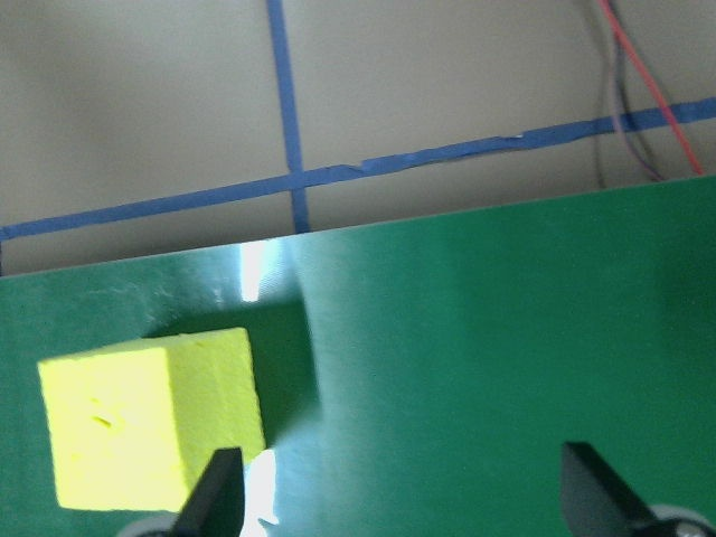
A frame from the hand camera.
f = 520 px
Query: how far the spot at <305, 518> from the block near <151, 420>
A. 2.8 centimeters
B. 5.0 centimeters
C. 8.9 centimeters
D. 15.9 centimeters
Result: C
Query: Is the block near <151, 420> out past 10 centimeters from the camera?
A. No
B. Yes
Result: B
Query: The spot at <305, 518> is how far from the camera?
A. 37.2 centimeters
B. 23.9 centimeters
Result: B
Query: The spot at <342, 371> — depth?
A. 16.1 centimeters
B. 23.4 centimeters
C. 11.1 centimeters
D. 33.9 centimeters
Result: B
Query: Compare the depth of the spot at <647, 133> and the spot at <203, 397>; which is closer to the camera?
A. the spot at <203, 397>
B. the spot at <647, 133>
Result: A
Query: The spot at <257, 313> and the spot at <685, 324>: which one is nearer to the camera?
A. the spot at <257, 313>
B. the spot at <685, 324>
Result: B
